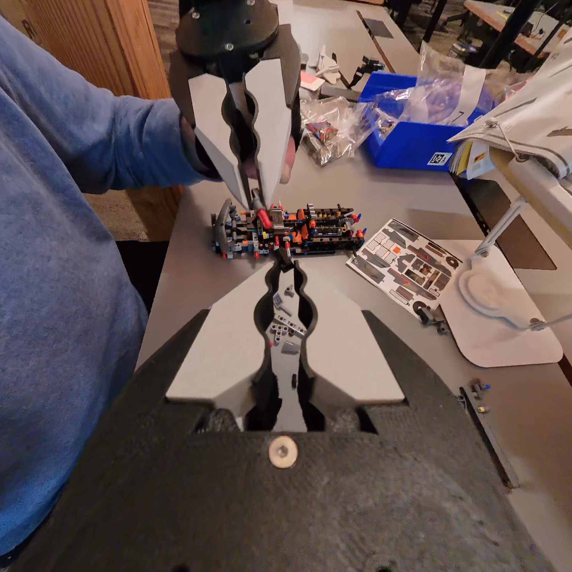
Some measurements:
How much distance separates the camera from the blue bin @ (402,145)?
49.4 cm
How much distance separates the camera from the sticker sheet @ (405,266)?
40.8 cm
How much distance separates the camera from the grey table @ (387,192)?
50.6 cm
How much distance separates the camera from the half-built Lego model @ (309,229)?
38.3 cm
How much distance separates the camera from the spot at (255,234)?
37.4 cm
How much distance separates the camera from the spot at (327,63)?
75.7 cm
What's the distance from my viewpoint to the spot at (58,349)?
23.0 cm
